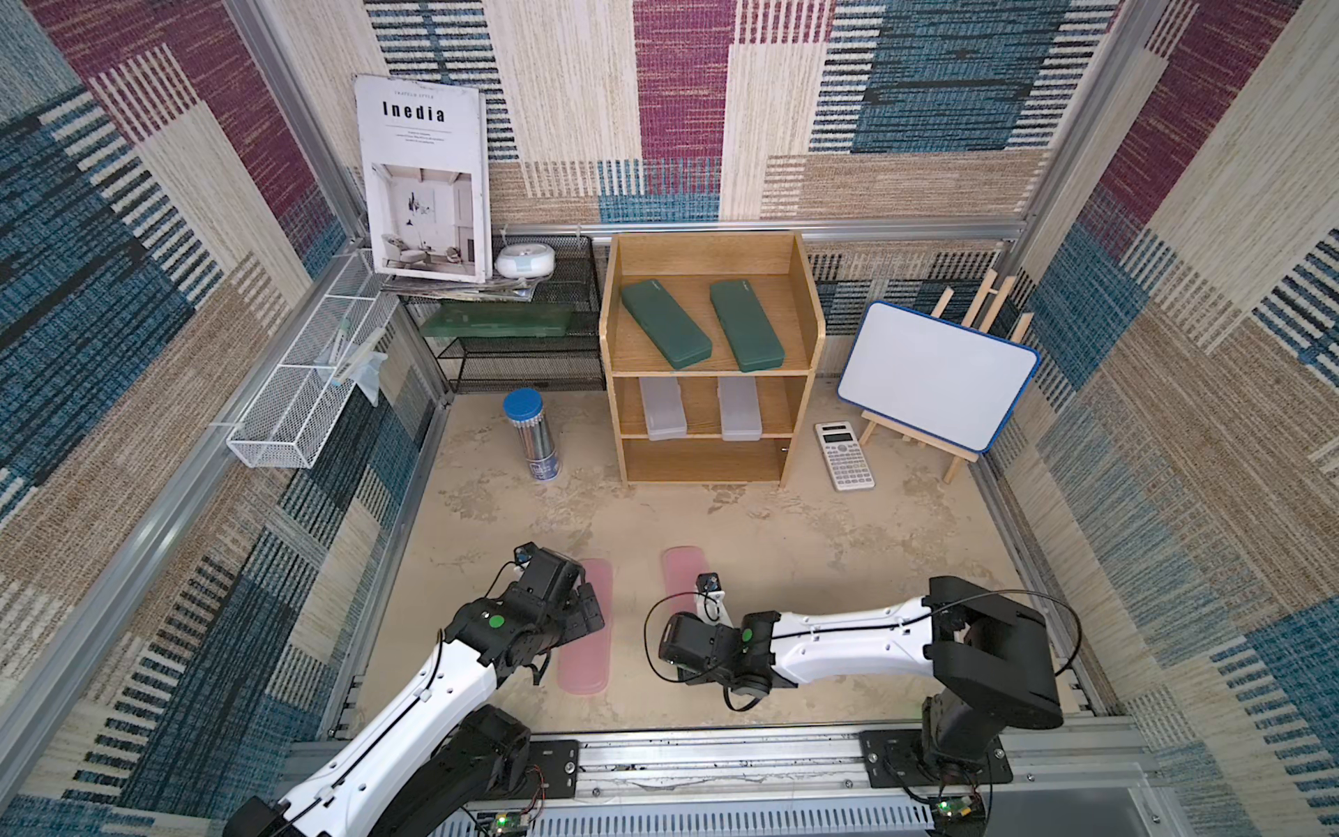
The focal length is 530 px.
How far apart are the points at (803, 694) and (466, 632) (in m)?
0.531
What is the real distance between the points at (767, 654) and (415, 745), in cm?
35.0
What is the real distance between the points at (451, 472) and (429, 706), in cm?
67.3
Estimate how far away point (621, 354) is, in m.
0.830
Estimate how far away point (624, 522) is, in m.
1.015
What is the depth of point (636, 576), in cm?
94.2
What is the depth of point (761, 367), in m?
0.807
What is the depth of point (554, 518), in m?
1.017
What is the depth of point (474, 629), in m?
0.554
